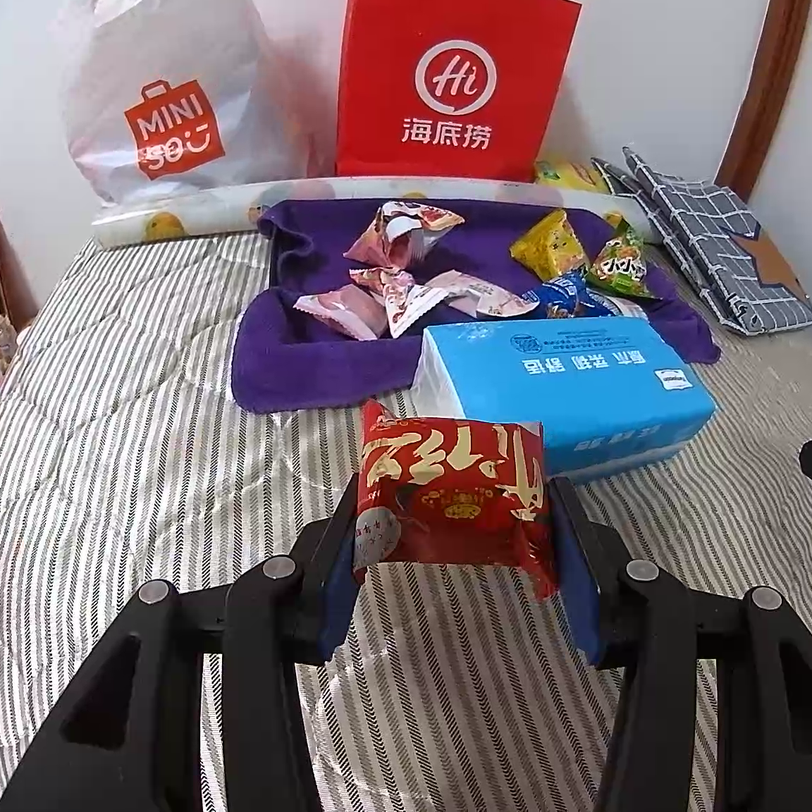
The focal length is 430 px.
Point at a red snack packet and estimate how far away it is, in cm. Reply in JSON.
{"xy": [446, 488], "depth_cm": 9.6}
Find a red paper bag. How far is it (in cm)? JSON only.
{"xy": [450, 65], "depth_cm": 35.6}
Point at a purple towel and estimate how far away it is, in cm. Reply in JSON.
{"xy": [290, 361], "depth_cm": 22.2}
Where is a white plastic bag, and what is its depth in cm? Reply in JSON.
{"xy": [176, 91], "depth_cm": 25.8}
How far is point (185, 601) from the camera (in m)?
0.065
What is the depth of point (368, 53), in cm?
32.7
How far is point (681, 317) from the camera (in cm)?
33.7
